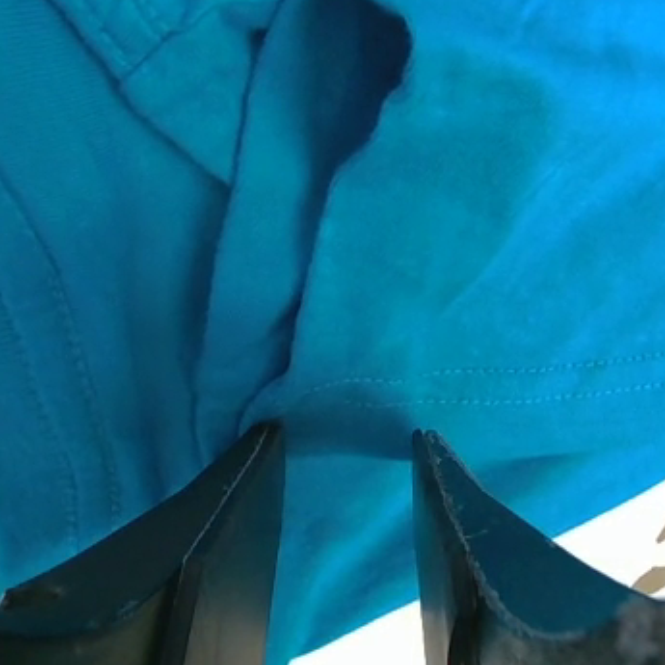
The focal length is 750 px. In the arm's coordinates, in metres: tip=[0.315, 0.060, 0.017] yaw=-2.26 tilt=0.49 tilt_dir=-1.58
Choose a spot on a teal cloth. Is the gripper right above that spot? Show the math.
Teal cloth: at (552, 157)
Spot straight below the gripper: (344, 439)
Offset right in the picture ~ 0.037 m
Offset up in the picture ~ 0.055 m
Picture right, in the arm's axes = (cos(yaw), sin(yaw)) = (cos(-2.26), sin(-2.26)) = (-0.636, -0.772)
Picture up, in the arm's axes = (-sin(yaw), cos(yaw)) = (0.772, -0.636)
Move = offset right * picture right + offset up * picture up = 0.037 * (-0.636, -0.772) + 0.055 * (0.772, -0.636) = (0.019, -0.064) m
New position = tip + move = (0.315, 0.060) + (0.019, -0.064) = (0.334, -0.004) m
Length of the move = sqrt(0.019**2 + (-0.064)**2) = 0.067 m
Lined up (within 0.02 m)? 0.067 >= 0.02, so no
